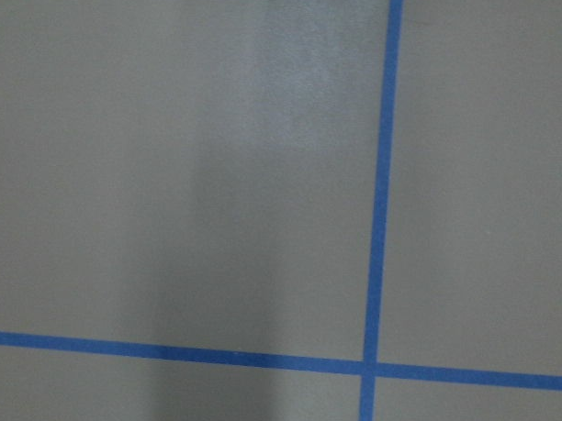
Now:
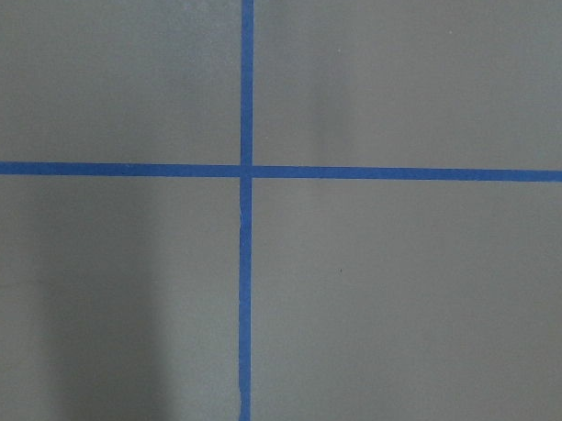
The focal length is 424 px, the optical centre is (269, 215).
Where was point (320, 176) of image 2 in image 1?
[459, 380]
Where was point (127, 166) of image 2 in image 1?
[236, 355]
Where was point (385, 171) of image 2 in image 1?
[539, 378]
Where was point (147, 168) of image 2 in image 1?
[258, 358]
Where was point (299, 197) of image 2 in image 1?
[432, 404]
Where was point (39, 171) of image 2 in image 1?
[144, 354]
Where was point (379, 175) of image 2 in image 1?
[532, 384]
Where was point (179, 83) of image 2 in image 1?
[299, 265]
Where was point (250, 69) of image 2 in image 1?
[379, 251]
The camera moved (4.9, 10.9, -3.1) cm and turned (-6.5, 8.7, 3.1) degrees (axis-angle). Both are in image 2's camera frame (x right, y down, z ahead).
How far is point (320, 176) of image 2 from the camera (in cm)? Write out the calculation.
Same point in image 1: (459, 380)
Lens distortion: small
Corrected for the turn = (459, 380) rotated by (6.5, -8.7, -3.1) degrees = (388, 312)
Disparity in y = 312 - 176 = 136 px
Pixels from centre = 312 - 215 = 97 px
Depth = (focal length * move down - pixels from centre * move ahead) / disparity = (424 * 10.9 - 97 * (-3.1)) / 136 = (4621.6 - (-300.7)) / 136 = 4922.3 / 136 = 36.2 cm
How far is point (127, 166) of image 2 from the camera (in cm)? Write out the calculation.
Same point in image 1: (236, 355)
Lens distortion: small
Corrected for the turn = (236, 355) rotated by (6.5, -8.7, -3.1) degrees = (178, 309)
Disparity in y = 309 - 166 = 143 px
Pixels from centre = 309 - 215 = 94 px
Depth = (focal length * move down - pixels from centre * move ahead) / disparity = (424 * 10.9 - 94 * (-3.1)) / 143 = (4621.6 - (-291.4)) / 143 = 4913 / 143 = 34.4 cm
